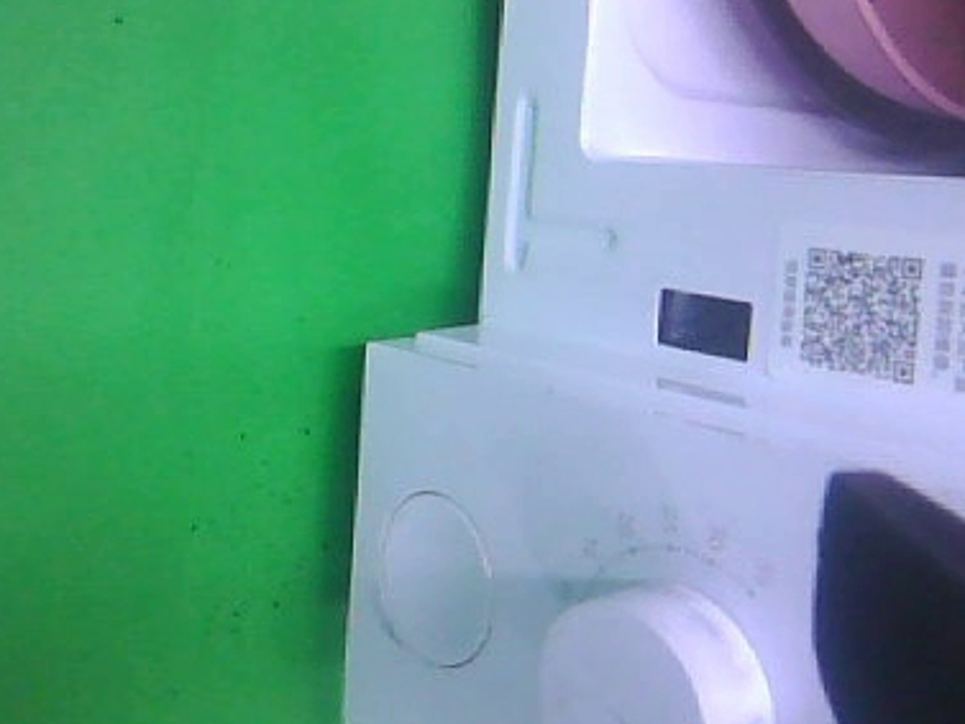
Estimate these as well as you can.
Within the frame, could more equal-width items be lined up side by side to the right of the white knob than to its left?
no
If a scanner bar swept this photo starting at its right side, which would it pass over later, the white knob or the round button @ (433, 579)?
the round button
